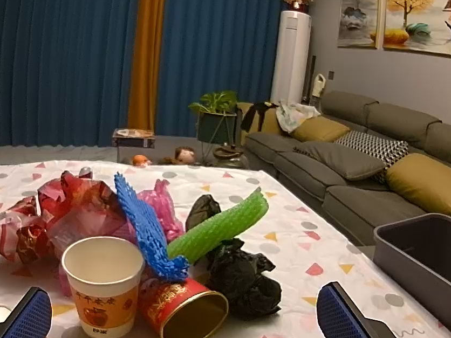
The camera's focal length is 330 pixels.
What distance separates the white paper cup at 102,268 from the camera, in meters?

About 0.301 meters

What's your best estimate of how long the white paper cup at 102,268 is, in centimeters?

About 9.5 centimeters

